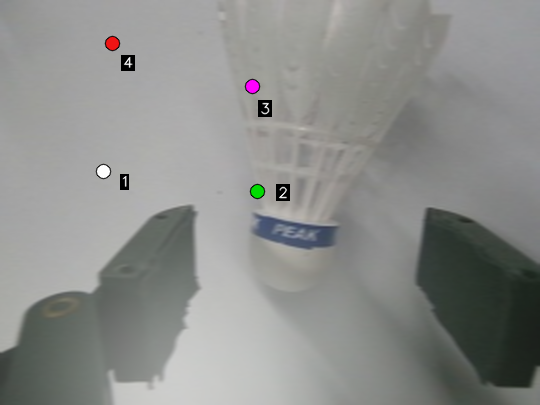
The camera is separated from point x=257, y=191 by 13 centimetres.
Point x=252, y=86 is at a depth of 9 centimetres.
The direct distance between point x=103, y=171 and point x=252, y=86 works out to 9 centimetres.
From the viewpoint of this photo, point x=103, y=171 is 16 centimetres away.
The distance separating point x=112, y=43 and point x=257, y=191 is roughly 11 centimetres.
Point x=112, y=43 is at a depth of 17 centimetres.
